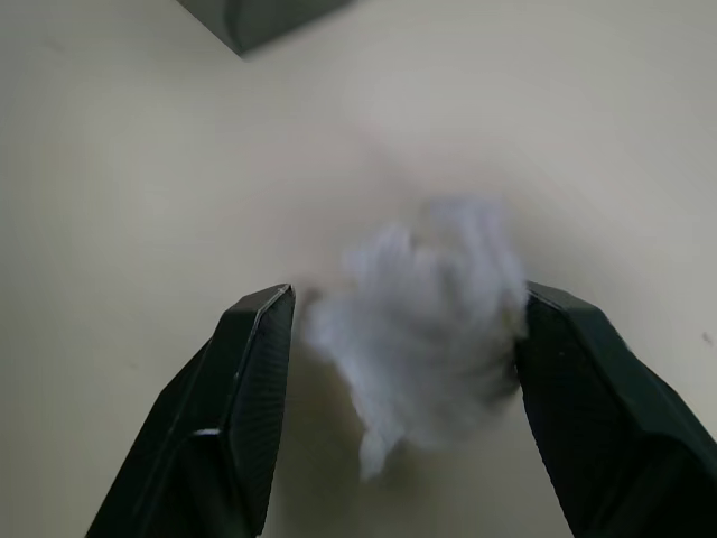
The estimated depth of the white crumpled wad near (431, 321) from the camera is 9 centimeters.
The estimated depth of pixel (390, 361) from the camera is 9 centimeters.
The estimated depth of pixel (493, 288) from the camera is 9 centimeters.
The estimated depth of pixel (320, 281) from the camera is 10 centimeters.
